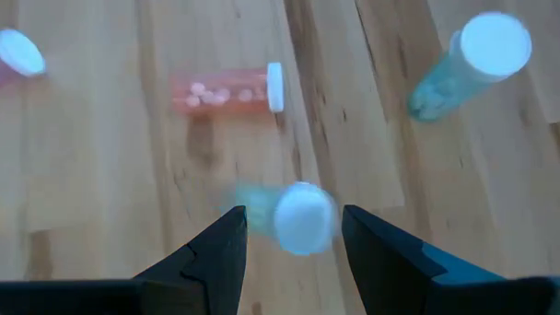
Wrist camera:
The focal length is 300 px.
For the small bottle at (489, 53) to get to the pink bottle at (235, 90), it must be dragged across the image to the left.
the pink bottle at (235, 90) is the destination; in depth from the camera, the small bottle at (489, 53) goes farther
